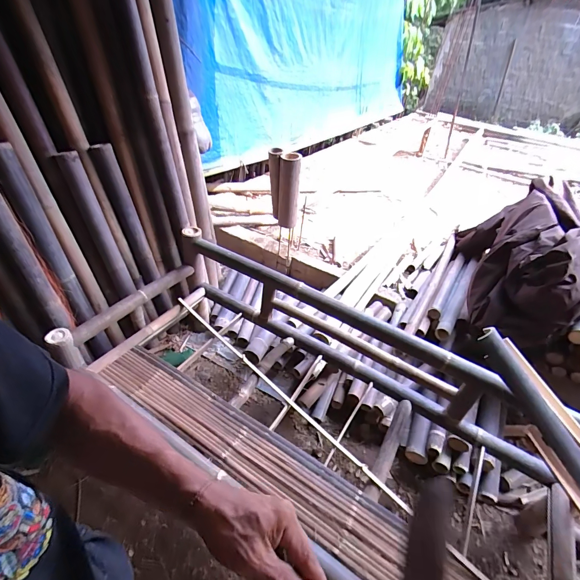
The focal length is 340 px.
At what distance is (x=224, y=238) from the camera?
2.279 meters

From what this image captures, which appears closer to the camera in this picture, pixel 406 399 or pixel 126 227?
pixel 406 399

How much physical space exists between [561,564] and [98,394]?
1248mm

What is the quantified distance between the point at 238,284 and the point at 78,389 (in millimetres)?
1751

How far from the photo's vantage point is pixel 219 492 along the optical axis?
320 mm

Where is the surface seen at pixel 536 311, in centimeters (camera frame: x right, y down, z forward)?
(94.3, 8.1, 128.5)

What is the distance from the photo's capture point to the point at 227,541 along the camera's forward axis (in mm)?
291

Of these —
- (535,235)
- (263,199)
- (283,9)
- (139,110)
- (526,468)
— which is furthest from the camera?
(263,199)

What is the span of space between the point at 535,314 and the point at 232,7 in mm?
2063

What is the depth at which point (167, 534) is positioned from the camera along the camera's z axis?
1.117 m

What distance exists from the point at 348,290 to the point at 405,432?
0.803 metres

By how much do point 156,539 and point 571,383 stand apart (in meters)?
1.719

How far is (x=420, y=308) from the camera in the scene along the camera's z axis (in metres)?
1.667

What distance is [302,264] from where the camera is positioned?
2.093m

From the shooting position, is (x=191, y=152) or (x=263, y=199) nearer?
(x=191, y=152)

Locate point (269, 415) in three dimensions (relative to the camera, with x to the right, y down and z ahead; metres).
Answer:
(-0.091, 0.559, 1.498)

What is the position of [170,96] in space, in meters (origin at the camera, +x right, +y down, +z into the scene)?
(-0.454, -0.740, 1.280)

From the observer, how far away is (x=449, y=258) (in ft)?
7.206

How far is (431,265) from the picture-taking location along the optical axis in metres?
2.187

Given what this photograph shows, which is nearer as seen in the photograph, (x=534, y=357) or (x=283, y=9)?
(x=534, y=357)

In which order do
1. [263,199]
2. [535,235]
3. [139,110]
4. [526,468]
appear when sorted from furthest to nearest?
[263,199] → [535,235] → [139,110] → [526,468]

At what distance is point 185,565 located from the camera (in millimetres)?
1060

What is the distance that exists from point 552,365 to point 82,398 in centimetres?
170.9
